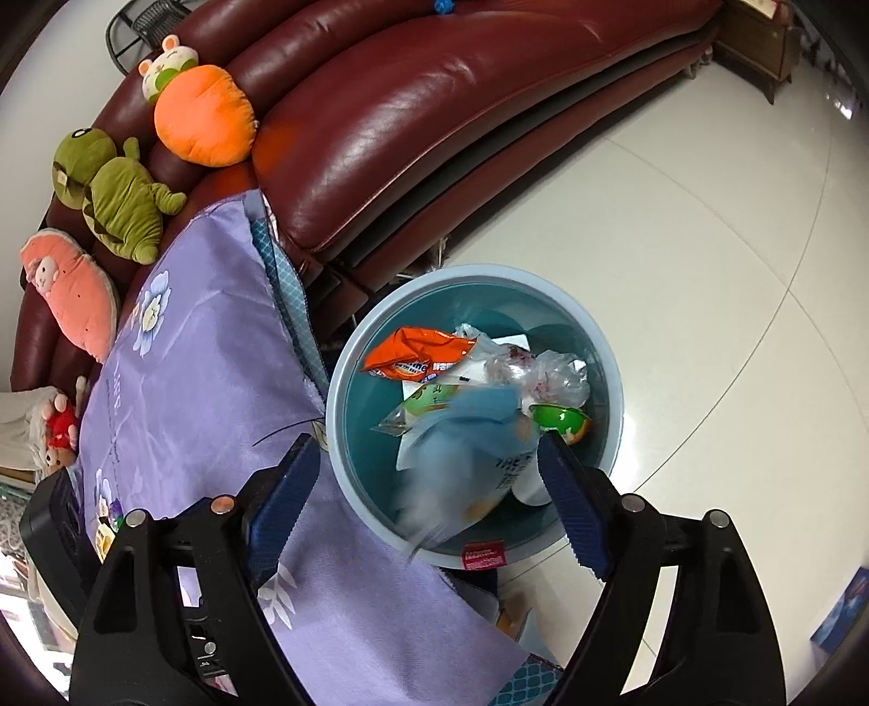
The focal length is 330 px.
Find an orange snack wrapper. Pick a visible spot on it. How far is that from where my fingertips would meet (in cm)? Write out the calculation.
Where the fingertips would meet: at (432, 442), depth ≈ 12.9 cm
Orange snack wrapper: at (415, 356), depth ≈ 27.8 cm
Ahead = object depth - fingertip depth = 27.8 - 12.9 = 14.9 cm
Right of the fingertips ≈ -1.3 cm
Down from the fingertips ≈ -3.1 cm
Straight-line distance = √(ahead² + right² + down²) = √(14.9² + (-1.3)² + (-3.1)²) = 15.3 cm
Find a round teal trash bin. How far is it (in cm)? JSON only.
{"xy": [610, 370], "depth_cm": 20.1}
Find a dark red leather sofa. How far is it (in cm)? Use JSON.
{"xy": [434, 98], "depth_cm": 40.5}
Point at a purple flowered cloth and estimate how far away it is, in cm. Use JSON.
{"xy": [206, 370], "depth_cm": 26.9}
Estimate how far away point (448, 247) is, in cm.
81.4
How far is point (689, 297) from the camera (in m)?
0.55
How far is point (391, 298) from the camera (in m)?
0.28
